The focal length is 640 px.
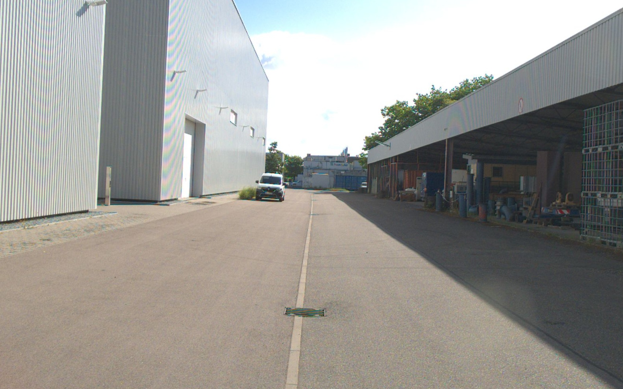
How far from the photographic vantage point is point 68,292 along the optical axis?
7645mm

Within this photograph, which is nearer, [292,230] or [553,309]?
[553,309]

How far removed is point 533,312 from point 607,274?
429 centimetres

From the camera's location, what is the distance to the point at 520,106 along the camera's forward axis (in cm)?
2313

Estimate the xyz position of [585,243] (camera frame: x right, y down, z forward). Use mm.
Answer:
(7113, 1218, 16564)

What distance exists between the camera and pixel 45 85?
16.1 m

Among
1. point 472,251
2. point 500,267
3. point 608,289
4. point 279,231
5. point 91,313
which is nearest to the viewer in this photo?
point 91,313

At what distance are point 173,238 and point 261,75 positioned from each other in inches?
2546

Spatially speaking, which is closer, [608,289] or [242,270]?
[608,289]

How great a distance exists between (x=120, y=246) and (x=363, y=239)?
6.89m

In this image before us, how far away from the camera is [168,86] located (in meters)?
29.2

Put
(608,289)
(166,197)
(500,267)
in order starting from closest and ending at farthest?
1. (608,289)
2. (500,267)
3. (166,197)

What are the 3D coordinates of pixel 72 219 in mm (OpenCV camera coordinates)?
(-6311, 632, 16873)

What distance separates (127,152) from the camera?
2881 centimetres

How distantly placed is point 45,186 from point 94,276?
339 inches

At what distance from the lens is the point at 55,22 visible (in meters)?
16.5

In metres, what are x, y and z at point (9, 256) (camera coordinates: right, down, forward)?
(-4.64, 0.91, 9.84)

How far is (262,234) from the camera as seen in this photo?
681 inches

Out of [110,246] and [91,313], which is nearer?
[91,313]

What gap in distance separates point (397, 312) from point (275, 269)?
3.74m

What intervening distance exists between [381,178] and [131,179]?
47.4m

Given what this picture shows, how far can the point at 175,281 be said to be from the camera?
8898mm

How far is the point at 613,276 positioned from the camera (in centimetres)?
1062
